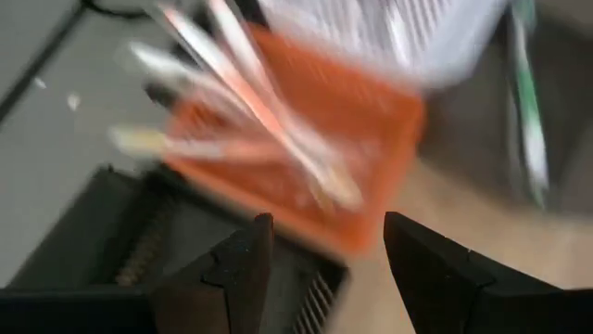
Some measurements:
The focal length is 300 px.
Would you say the orange bin seen at (306, 159) is less than 70 millimetres from the gripper's fingertips? Answer yes or no.
Answer: No.
